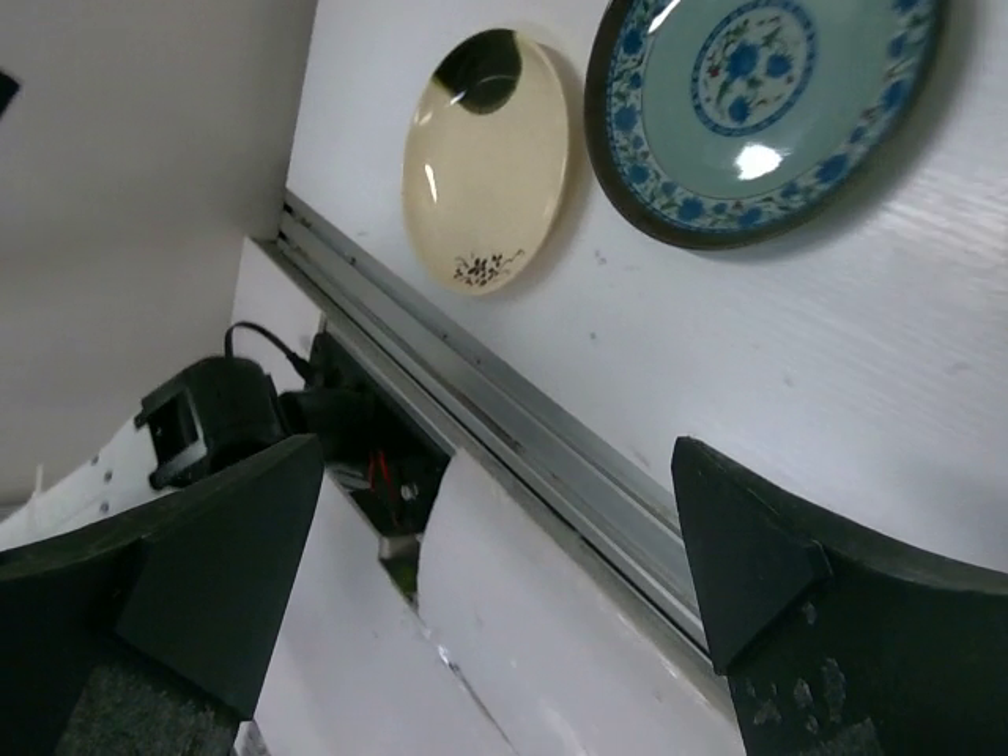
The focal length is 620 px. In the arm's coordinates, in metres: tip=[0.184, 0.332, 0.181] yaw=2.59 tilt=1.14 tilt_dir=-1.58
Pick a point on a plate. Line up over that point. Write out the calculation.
Plate: pixel (733, 111)
Going straight down, the gripper lands at: (787, 425)
Error right in the picture ≈ -0.018 m
Error up in the picture ≈ 0.132 m
Picture right, in the arm's axes = (cos(yaw), sin(yaw)) = (cos(2.59), sin(2.59)) = (-0.852, 0.524)
Picture up, in the arm's axes = (-sin(yaw), cos(yaw)) = (-0.524, -0.852)
Move = error right × picture right + error up × picture up = -0.018 × (-0.852, 0.524) + 0.132 × (-0.524, -0.852) = (-0.054, -0.122) m
New position = tip + move = (0.184, 0.332) + (-0.054, -0.122) = (0.130, 0.210) m
Distance to move = √((-0.054)² + (-0.122)²) = 0.133 m
Lined up before the move (within 0.02 m)? 0.133 ≥ 0.02, so no
